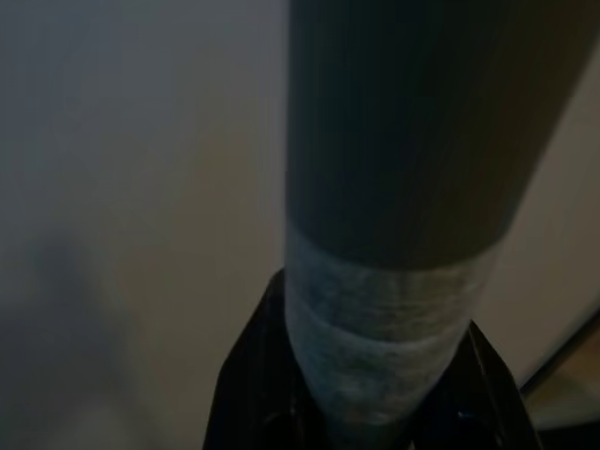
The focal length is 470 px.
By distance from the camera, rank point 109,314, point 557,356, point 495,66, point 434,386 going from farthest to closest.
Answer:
point 557,356
point 109,314
point 434,386
point 495,66

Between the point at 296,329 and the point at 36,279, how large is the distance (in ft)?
1.052

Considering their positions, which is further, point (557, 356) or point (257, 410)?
point (557, 356)

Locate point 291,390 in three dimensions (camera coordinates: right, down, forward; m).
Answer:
(-0.001, 0.022, 0.063)

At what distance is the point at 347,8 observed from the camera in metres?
0.047

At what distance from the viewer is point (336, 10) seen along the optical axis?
0.048m

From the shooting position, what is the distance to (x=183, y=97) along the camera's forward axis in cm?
26.5

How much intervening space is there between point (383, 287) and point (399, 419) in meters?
0.025

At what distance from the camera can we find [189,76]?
256 millimetres

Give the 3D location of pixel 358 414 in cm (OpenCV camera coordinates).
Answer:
(0.8, 2.6, 6.5)

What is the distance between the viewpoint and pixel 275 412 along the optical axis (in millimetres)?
61

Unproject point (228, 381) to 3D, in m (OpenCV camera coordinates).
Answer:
(-0.011, 0.023, 0.070)

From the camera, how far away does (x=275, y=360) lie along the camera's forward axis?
2.63 inches

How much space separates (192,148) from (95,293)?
0.141m

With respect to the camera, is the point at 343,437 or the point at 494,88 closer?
the point at 494,88

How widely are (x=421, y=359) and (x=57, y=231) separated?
0.301 m

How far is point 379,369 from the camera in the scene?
0.060 metres

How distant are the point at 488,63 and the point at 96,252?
323mm

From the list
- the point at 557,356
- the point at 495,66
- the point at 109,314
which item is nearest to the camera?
the point at 495,66

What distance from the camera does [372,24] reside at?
0.046 m

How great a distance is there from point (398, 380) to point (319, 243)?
22 millimetres

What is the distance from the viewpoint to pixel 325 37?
5.0 cm
